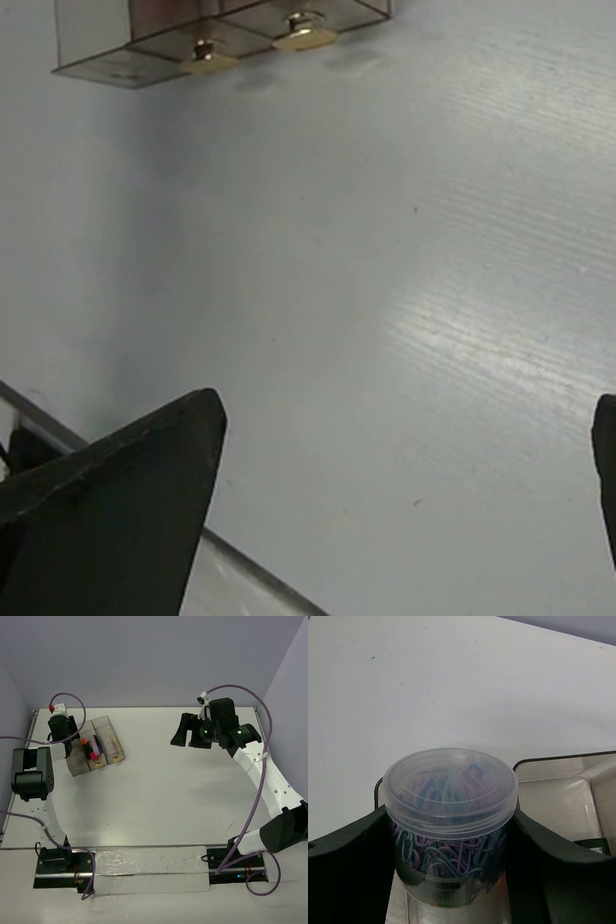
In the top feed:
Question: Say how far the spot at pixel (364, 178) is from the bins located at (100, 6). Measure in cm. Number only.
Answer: 24.4

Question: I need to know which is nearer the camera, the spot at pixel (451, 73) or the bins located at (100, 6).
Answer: spot at pixel (451, 73)

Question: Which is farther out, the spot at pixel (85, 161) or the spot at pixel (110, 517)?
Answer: spot at pixel (85, 161)

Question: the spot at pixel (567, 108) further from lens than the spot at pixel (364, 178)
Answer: Nope

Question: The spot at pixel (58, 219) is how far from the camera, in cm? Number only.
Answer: 66.0

